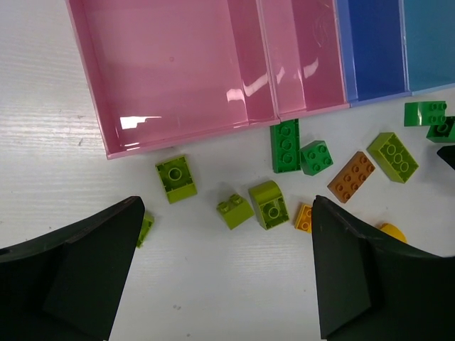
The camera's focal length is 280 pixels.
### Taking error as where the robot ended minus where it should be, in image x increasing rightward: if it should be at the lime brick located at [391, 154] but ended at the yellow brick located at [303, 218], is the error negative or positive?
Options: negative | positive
negative

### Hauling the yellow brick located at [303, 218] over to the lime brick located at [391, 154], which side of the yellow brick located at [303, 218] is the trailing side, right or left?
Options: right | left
left

